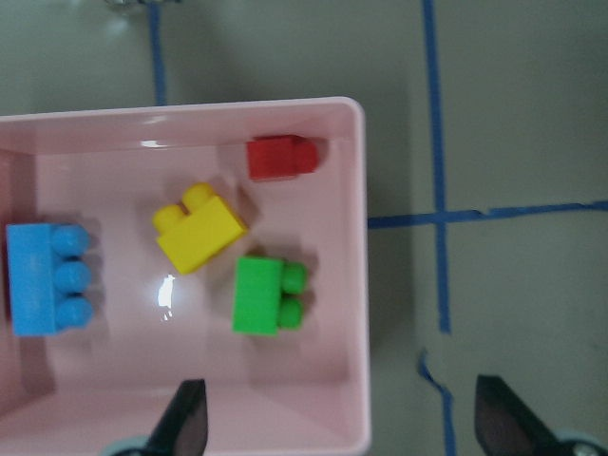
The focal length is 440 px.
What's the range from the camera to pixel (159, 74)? approximately 391 mm
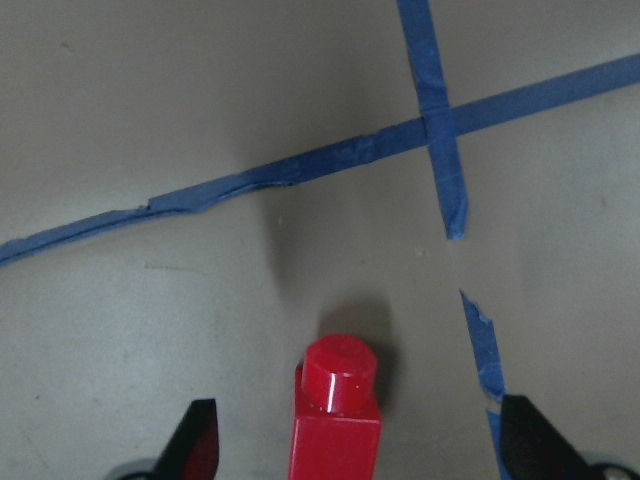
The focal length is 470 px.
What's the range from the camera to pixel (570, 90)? approximately 164 mm
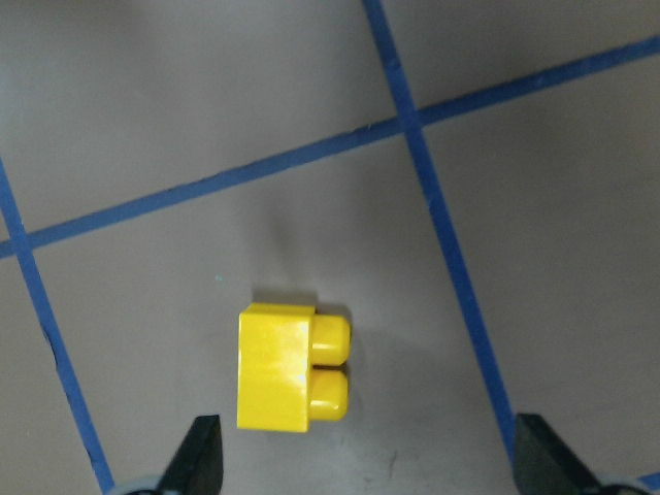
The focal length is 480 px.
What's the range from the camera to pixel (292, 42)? approximately 262 mm
